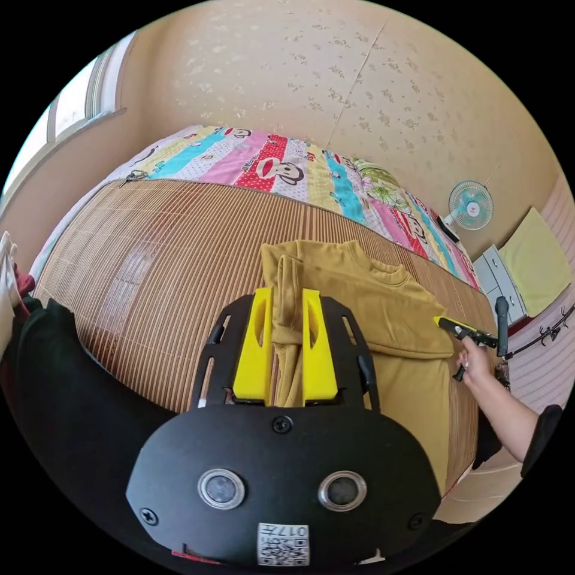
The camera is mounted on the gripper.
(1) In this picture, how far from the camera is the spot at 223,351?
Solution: Somewhere near 3.0 in.
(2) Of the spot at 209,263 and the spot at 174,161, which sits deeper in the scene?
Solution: The spot at 174,161 is deeper.
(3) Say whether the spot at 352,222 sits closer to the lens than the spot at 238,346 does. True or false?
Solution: false
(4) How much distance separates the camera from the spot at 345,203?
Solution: That's 19.9 in.
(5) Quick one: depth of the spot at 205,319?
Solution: About 8.8 in.
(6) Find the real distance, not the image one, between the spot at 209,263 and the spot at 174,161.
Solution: About 21.4 in apart.
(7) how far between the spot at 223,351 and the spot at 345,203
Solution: I'd say 23.2 in.
